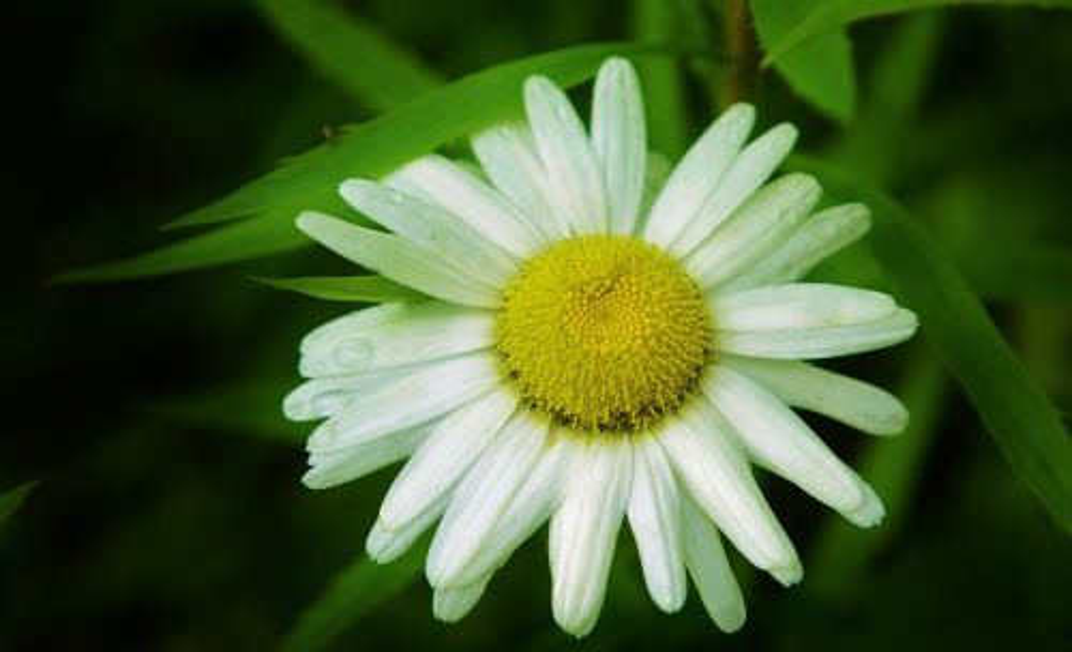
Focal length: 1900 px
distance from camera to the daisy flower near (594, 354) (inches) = 6.3
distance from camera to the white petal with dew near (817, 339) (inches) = 6.2
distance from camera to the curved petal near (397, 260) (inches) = 6.3
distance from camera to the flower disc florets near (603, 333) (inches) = 6.3
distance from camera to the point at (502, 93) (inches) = 6.6
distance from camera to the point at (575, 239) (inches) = 6.6
